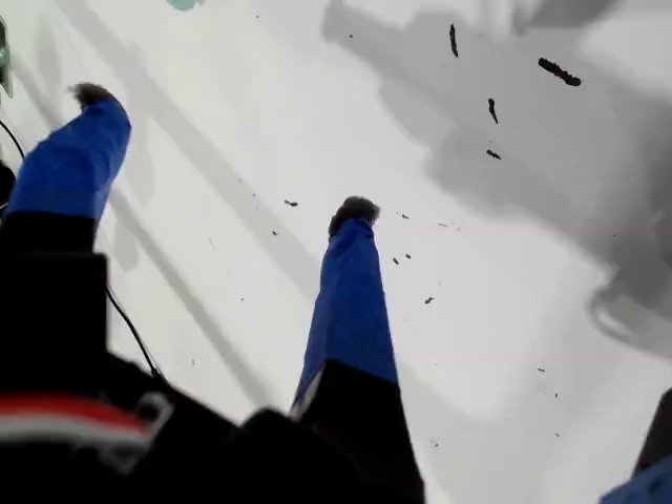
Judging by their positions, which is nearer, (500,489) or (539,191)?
(539,191)

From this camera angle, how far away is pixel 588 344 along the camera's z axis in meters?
0.17

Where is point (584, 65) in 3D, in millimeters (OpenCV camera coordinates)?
(66, -49, 136)

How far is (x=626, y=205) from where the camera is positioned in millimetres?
144

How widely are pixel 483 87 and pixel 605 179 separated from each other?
4.4 cm

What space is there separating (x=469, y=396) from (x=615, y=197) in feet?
0.35

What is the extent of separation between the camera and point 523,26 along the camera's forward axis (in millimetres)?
141

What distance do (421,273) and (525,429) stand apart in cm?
7.4

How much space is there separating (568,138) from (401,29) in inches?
2.50

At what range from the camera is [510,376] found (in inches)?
7.84

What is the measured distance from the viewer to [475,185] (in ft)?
0.57

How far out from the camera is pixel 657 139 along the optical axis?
5.20 inches

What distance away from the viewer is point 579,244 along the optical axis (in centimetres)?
15.8

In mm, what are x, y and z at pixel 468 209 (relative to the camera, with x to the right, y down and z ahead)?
(47, -15, 179)

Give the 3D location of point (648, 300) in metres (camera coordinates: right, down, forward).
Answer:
(0.092, 0.014, 0.152)

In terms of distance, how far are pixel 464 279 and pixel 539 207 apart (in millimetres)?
44

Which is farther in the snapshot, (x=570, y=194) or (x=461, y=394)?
(x=461, y=394)

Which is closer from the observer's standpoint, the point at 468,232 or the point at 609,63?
the point at 609,63

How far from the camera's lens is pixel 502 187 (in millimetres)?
167

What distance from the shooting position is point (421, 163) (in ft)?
0.61
